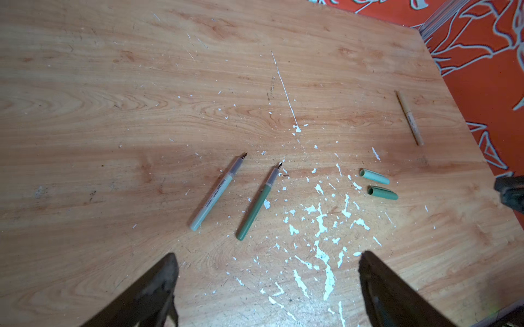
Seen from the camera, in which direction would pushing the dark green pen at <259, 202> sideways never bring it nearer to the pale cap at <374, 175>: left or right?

Left

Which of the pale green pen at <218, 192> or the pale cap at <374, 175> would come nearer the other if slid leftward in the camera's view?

The pale cap

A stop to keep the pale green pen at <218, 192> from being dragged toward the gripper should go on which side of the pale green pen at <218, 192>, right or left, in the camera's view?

Right

